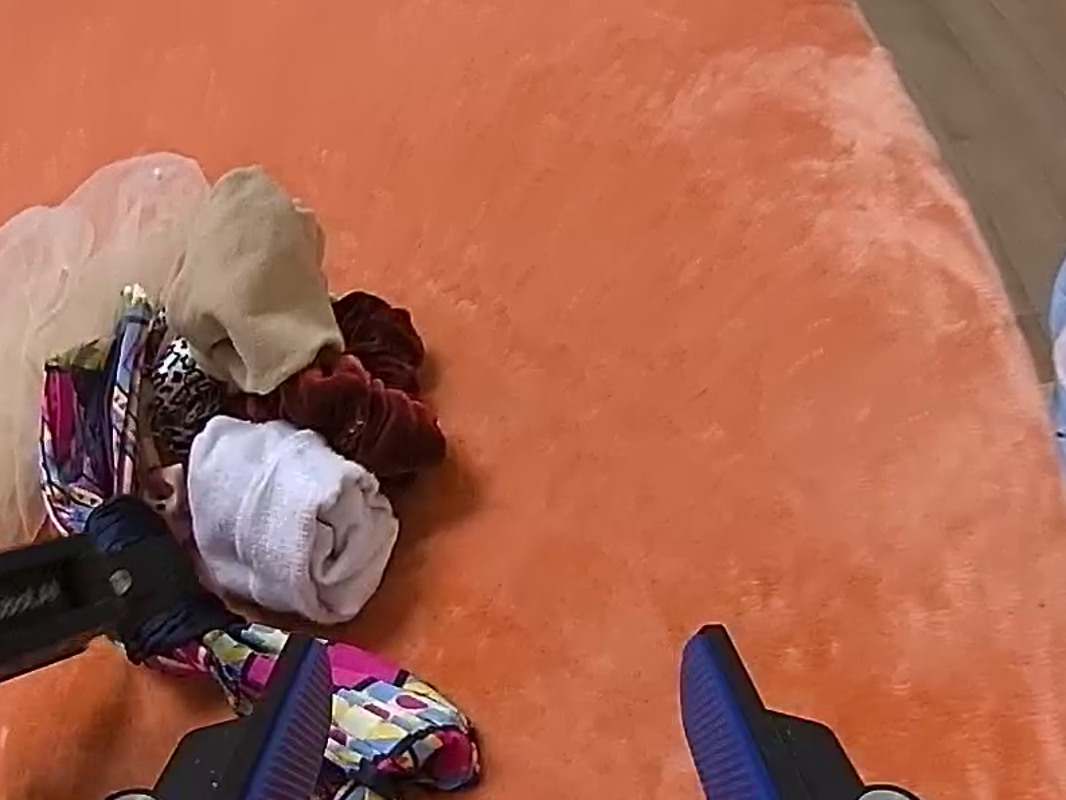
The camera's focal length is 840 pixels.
For my lab report, what is the width of the white rag @ <295, 529>? (in inches)
Approx. 2.4 inches

